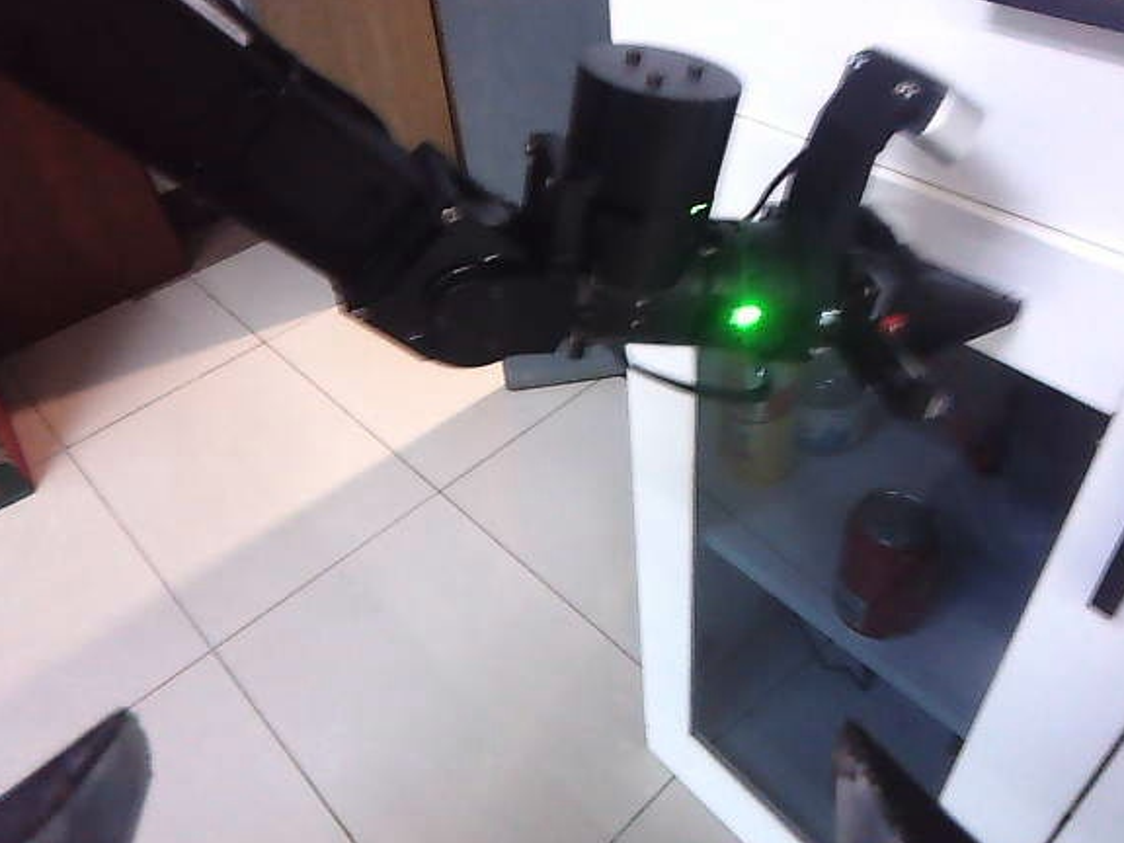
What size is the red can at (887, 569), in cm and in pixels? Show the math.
True size ≈ 11.7 cm
Edge pixels: (877, 636), (899, 491)
Apparent size = sqrt((899 - 877)^2 + (636 - 491)^2) = 147 px
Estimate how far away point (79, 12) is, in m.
0.258
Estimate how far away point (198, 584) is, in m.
1.382
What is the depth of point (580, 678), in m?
1.234
